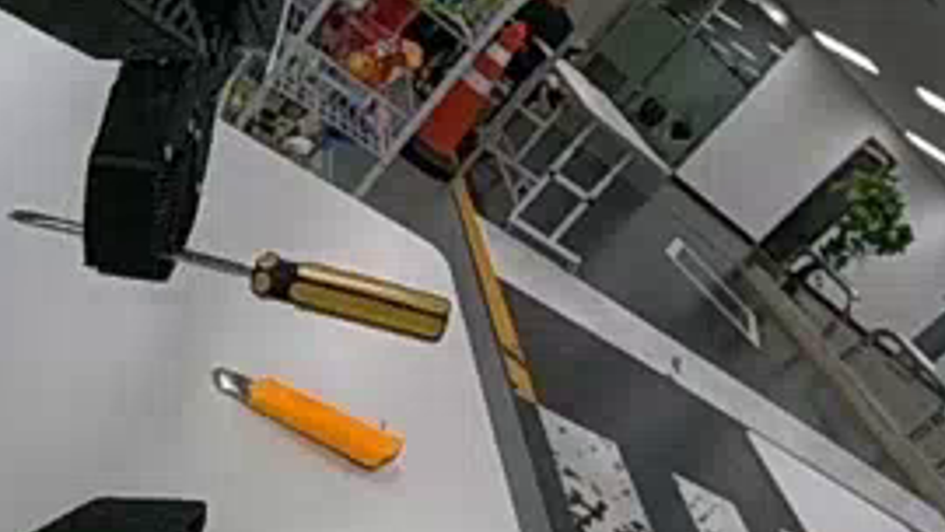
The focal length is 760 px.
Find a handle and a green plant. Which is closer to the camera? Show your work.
Handle: pixel (365, 442), depth ≈ 56.8 cm
Green plant: pixel (876, 232), depth ≈ 711.8 cm
Comparison: 56.8 < 711.8
Closer to the camera: handle
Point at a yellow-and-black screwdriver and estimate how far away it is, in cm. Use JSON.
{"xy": [334, 292], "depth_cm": 30.3}
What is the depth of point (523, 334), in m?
2.966
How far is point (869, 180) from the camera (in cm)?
704.7
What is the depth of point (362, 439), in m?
0.568
